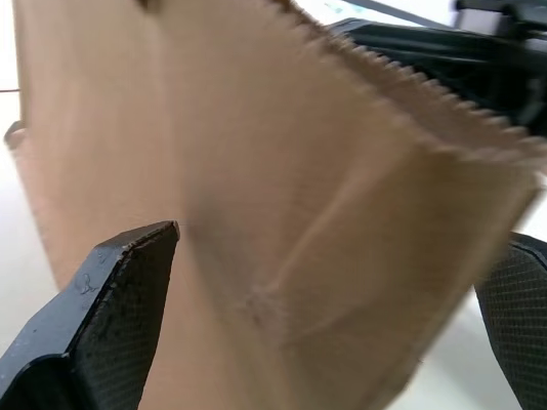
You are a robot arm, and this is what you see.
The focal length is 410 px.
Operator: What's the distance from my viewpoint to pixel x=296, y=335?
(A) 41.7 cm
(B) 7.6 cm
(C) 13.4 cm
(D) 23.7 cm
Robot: (B)
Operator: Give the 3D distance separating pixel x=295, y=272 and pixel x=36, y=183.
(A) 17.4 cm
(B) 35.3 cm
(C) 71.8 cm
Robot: (A)
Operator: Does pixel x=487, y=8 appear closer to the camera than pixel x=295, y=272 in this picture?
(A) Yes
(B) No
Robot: (B)
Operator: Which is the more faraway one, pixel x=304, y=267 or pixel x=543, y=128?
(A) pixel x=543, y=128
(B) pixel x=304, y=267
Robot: (A)
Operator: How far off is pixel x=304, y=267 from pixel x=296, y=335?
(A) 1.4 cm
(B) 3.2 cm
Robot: (A)
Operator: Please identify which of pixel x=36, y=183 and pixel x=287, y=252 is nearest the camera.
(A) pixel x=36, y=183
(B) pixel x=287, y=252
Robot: (B)
